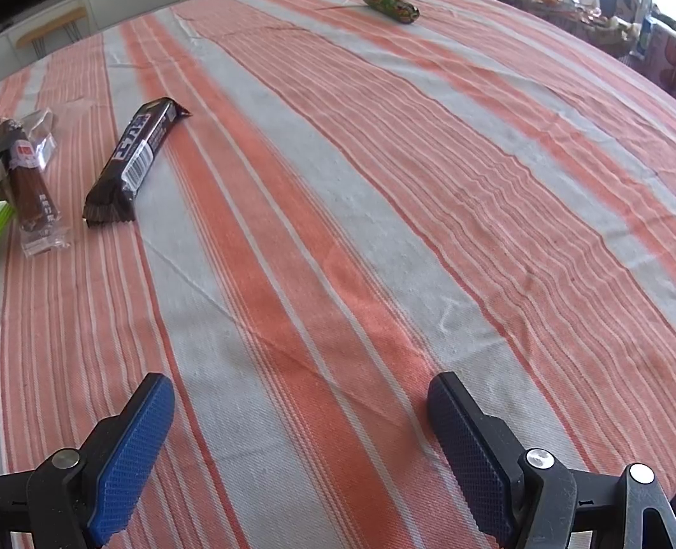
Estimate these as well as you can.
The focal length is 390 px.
### Check whether the distance from the camera to pixel (44,71) exceeds 77 cm. Reply YES or NO.
NO.

### Check whether the distance from the camera to pixel (32,9) exceeds 380 cm. Reply YES or NO.
NO.

### Check whether the distance from the camera to pixel (70,200) exceeds 9.8 cm. Reply YES or NO.
YES.

